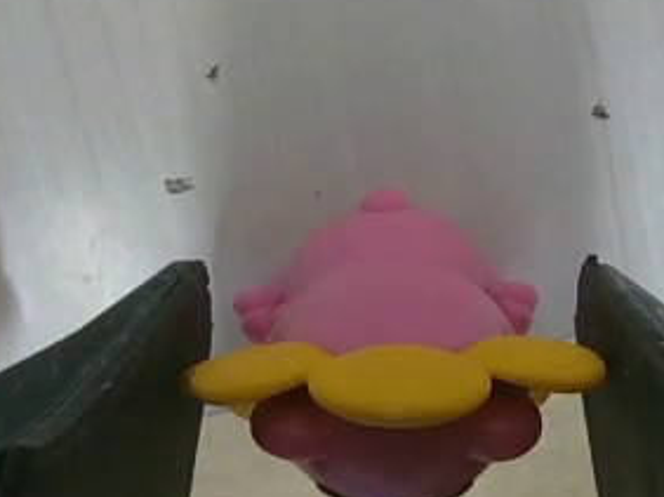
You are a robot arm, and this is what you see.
how much behind the small pink toy at [389, 401] is the surface at [142, 111]
Use centimeters.
4.5 centimeters
I'd like the distance from the camera to the surface at [483, 300]. Use centimeters.
12.9 centimeters
i need the depth for the surface at [20, 74]
Use centimeters.
15.8 centimeters
How far is the surface at [257, 401] from where the picture was taken? Use centimeters.
12.5 centimeters
